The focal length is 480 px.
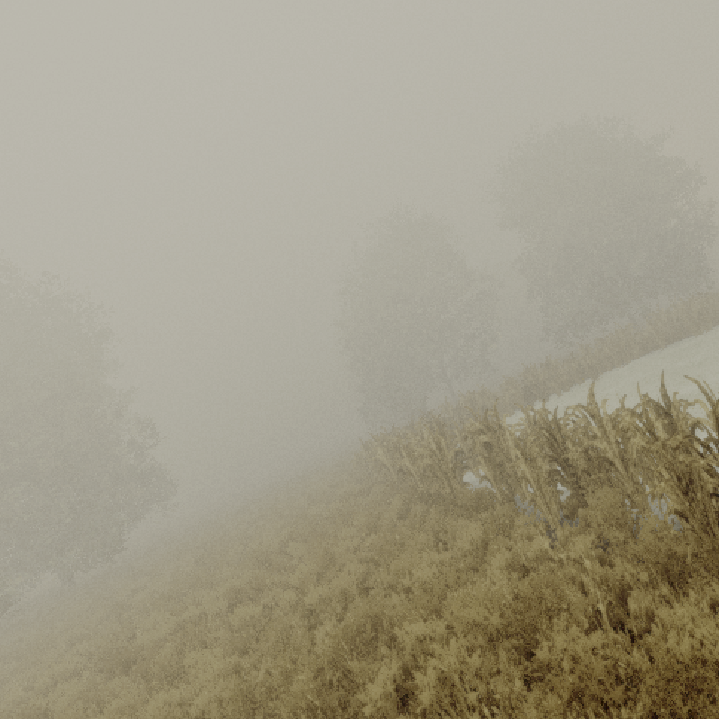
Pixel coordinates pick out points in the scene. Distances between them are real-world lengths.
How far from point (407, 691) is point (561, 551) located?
249 centimetres

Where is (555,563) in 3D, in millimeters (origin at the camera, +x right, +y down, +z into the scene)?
(2512, 2548, 6101)

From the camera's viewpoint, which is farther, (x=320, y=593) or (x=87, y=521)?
(x=87, y=521)

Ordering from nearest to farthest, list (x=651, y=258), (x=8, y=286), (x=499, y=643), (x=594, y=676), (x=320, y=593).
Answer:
(x=594, y=676)
(x=499, y=643)
(x=320, y=593)
(x=8, y=286)
(x=651, y=258)

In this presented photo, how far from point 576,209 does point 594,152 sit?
14.2 ft

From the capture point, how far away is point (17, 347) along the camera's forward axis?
2809 centimetres

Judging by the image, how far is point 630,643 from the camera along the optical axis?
160 inches

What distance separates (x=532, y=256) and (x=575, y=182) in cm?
813

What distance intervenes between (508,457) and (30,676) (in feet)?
38.8

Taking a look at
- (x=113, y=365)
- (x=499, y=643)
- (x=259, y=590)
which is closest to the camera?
(x=499, y=643)

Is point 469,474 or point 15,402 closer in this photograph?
point 469,474

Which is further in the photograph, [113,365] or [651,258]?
[113,365]

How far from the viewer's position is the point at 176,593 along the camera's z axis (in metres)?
14.0

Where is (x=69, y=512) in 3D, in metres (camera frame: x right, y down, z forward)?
(-13.91, 7.26, 25.06)

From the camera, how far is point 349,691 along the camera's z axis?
18.3 feet

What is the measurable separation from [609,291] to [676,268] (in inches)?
184

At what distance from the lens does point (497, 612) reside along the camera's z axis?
480cm

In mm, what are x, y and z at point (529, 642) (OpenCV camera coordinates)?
(1689, 2744, 4822)
